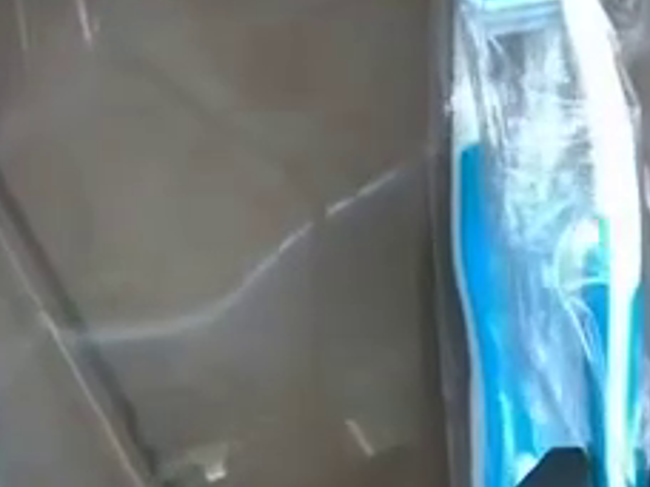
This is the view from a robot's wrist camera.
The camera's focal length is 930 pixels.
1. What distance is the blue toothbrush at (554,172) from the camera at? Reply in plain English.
About 11.7 centimeters.
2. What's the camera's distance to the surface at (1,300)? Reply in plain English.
Its depth is about 14.9 centimeters.
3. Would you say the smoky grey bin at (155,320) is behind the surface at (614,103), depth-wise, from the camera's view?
Yes.
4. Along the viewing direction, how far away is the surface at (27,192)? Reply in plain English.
15.1 centimeters.
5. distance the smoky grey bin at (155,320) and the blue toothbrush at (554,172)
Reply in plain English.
Somewhere around 6.6 centimeters.
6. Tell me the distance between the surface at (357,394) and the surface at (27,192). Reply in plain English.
Somewhere around 5.7 centimeters.
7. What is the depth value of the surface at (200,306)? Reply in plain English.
Approximately 14.9 centimeters.
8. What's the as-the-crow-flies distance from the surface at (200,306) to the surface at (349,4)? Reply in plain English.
Around 5.4 centimeters, point to point.
